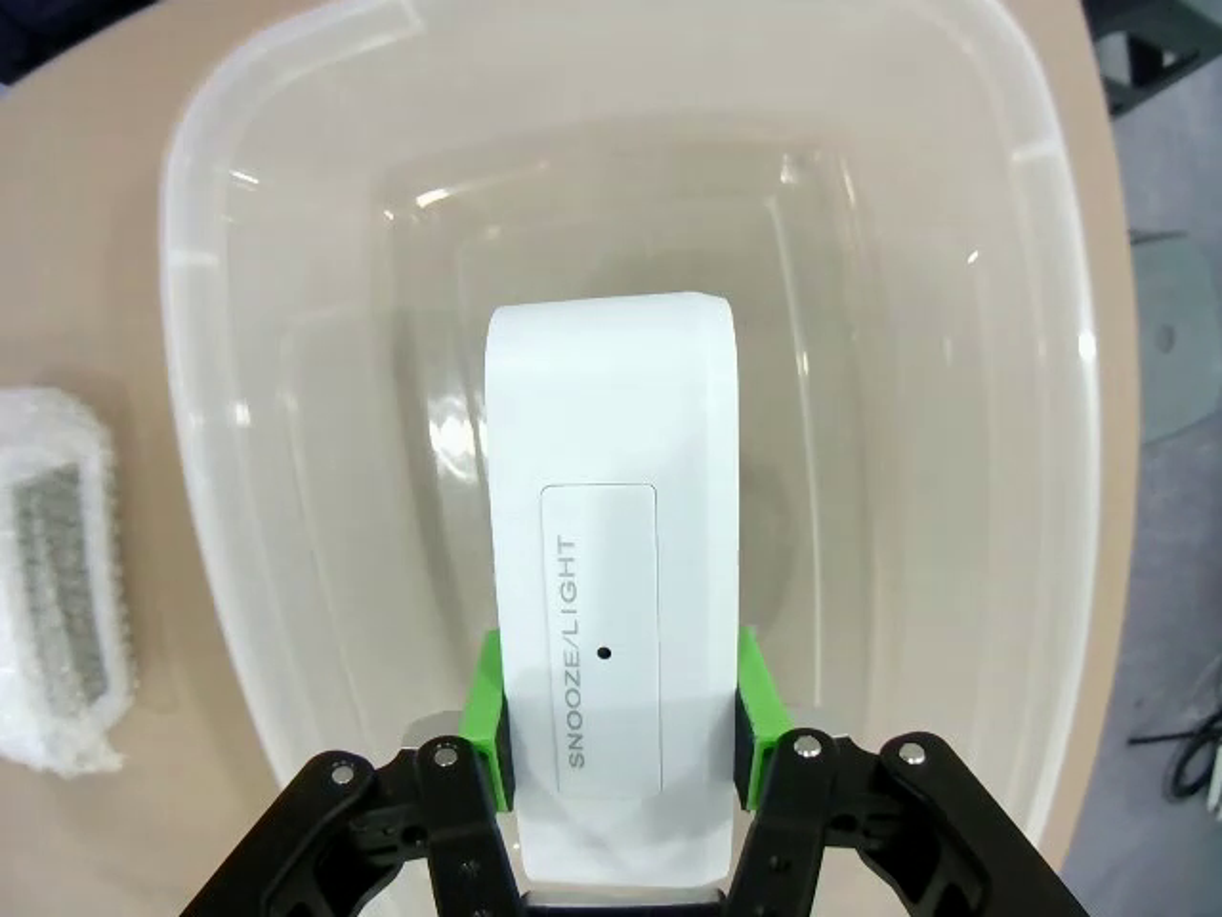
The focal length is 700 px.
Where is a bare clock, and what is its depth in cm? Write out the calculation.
Position in the image: (608, 480)
Edges: (495, 591), (737, 591)
Size in the image = 737 - 495 = 242 px
Actual size ~ 4.2 cm
Depth = focal length * actual size / size in the image = 700 * 4.2 / 242 = 12.1 cm
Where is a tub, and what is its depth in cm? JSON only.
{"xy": [193, 287], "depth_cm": 13.4}
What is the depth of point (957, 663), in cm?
23.6
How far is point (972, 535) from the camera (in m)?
0.23
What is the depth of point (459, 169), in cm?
22.1
